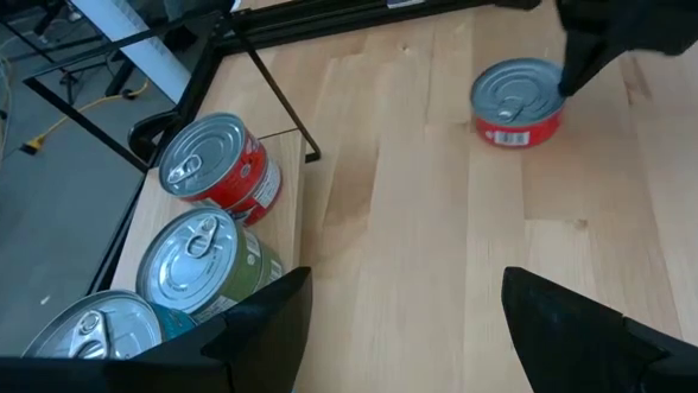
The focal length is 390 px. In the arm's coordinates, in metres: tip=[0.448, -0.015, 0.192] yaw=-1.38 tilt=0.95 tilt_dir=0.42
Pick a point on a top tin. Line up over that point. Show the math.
Top tin: pixel (518, 99)
Spot straight below the gripper: (476, 389)
Gap right in the image ≈ 0.073 m
Gap up in the image ≈ 0.235 m
Image right, in the arm's axes = (cos(yaw), sin(yaw)) = (cos(-1.38), sin(-1.38)) = (0.190, -0.982)
Image up, in the arm's axes = (-sin(yaw), cos(yaw)) = (0.982, 0.190)
Move = gap right × image right + gap up × image up = 0.073 × (0.190, -0.982) + 0.235 × (0.982, 0.190) = (0.245, -0.027) m
Goal = tip + move = (0.448, -0.015) + (0.245, -0.027) = (0.693, -0.042) m
Length of the move = √(0.245² + (-0.027)²) = 0.246 m
Lined up already (within 0.02 m)? 0.246 ≥ 0.02, so no
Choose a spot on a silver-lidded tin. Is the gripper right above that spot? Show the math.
Silver-lidded tin: pixel (112, 325)
Spot straight below the gripper: (476, 389)
Gap right in the image ≈ -0.155 m
Gap up in the image ≈ 0.012 m
Image right, in the arm's axes = (cos(yaw), sin(yaw)) = (cos(-1.38), sin(-1.38)) = (0.190, -0.982)
Image up, in the arm's axes = (-sin(yaw), cos(yaw)) = (0.982, 0.190)
Move = gap right × image right + gap up × image up = -0.155 × (0.190, -0.982) + 0.012 × (0.982, 0.190) = (-0.018, 0.154) m
Goal = tip + move = (0.448, -0.015) + (-0.018, 0.154) = (0.430, 0.139) m
Length of the move = √((-0.018)² + 0.154²) = 0.155 m
Lined up (within 0.02 m)? 0.155 ≥ 0.02, so no
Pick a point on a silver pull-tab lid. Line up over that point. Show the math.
Silver pull-tab lid: pixel (203, 233)
Spot straight below the gripper: (476, 389)
Gap right in the image ≈ -0.170 m
Gap up in the image ≈ 0.097 m
Image right, in the arm's axes = (cos(yaw), sin(yaw)) = (cos(-1.38), sin(-1.38)) = (0.190, -0.982)
Image up, in the arm's axes = (-sin(yaw), cos(yaw)) = (0.982, 0.190)
Move = gap right × image right + gap up × image up = -0.170 × (0.190, -0.982) + 0.097 × (0.982, 0.190) = (0.063, 0.185) m
Goal = tip + move = (0.448, -0.015) + (0.063, 0.185) = (0.511, 0.170) m
Length of the move = √(0.063² + 0.185²) = 0.195 m
Lined up already (within 0.02 m)? 0.195 ≥ 0.02, so no
